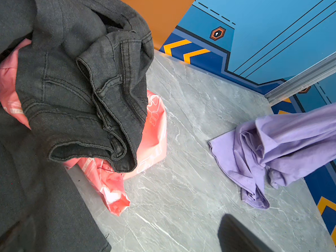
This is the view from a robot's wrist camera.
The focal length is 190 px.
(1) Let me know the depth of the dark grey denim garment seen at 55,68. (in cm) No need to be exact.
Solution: 23 centimeters, roughly.
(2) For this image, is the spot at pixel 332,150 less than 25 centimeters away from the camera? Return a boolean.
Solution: false
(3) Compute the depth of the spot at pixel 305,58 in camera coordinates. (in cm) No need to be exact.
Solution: Around 81 centimeters.
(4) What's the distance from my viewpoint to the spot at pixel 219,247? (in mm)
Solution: Estimated at 424 millimeters.
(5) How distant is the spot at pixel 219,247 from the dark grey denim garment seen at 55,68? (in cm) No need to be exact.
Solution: ~44 centimeters
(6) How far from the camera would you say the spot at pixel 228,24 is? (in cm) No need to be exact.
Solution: I'd estimate 61 centimeters.
